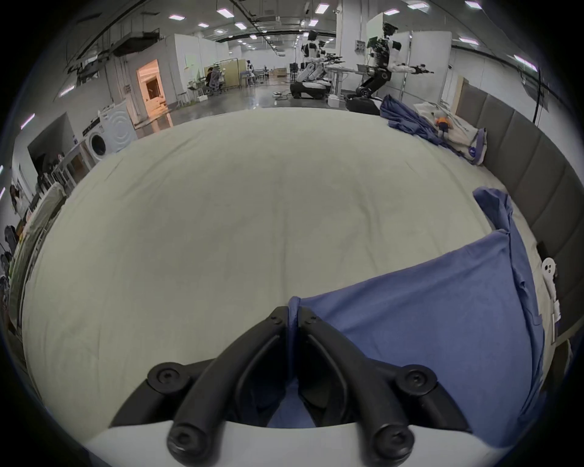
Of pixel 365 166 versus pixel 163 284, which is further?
pixel 365 166

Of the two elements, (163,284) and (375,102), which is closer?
(163,284)

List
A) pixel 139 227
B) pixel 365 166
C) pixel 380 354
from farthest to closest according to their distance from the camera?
pixel 365 166 → pixel 139 227 → pixel 380 354

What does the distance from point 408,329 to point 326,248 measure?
0.351 ft

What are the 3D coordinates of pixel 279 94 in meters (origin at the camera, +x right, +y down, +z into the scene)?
(-0.270, -3.091, 2.998)

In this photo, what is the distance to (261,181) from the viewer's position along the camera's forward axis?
0.760ft

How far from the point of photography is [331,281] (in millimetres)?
144

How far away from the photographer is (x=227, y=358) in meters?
0.056

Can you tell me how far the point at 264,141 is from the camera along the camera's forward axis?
1.063 ft

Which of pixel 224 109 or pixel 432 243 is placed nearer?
pixel 432 243

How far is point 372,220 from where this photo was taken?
189 millimetres

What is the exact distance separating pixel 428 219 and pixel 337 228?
5.61 inches

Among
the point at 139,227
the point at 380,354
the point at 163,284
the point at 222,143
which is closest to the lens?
the point at 380,354

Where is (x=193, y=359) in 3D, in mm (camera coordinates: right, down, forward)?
(-78, 99, 98)

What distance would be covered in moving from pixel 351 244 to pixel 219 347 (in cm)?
15.2

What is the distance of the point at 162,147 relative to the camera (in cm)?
36.9

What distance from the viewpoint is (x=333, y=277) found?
0.146 metres

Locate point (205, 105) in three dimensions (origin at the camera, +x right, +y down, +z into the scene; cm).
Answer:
(-229.6, -340.6, 334.5)

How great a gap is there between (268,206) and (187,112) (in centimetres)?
490.2

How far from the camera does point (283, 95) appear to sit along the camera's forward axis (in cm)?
296.4

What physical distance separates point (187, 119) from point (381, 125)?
3978 mm

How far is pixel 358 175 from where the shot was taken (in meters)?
0.246

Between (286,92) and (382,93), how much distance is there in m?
2.164
